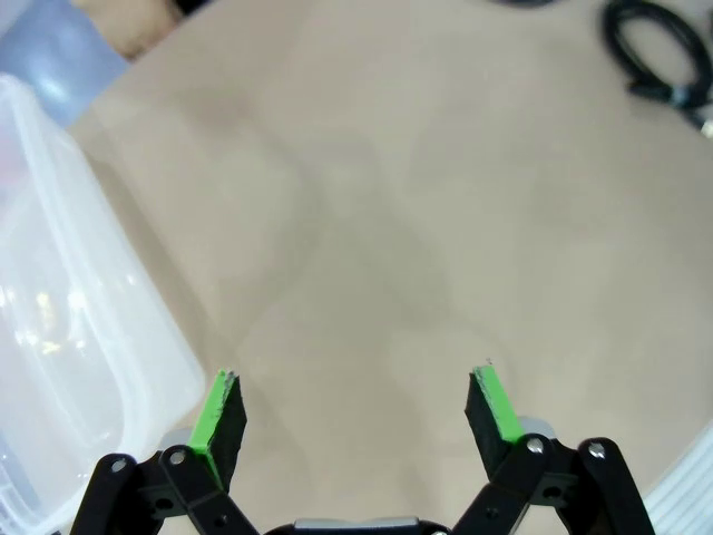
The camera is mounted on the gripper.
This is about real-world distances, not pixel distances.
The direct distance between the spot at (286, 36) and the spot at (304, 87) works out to six centimetres.
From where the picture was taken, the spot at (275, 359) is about twenty-eight centimetres away.
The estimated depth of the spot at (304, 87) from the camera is thirty centimetres.
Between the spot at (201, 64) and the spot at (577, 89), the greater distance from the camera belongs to the spot at (201, 64).
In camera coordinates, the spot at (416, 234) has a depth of twenty-seven centimetres.
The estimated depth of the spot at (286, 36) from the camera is thirty-one centimetres.
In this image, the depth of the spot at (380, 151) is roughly twenty-eight centimetres.
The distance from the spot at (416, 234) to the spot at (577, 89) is nineteen centimetres.
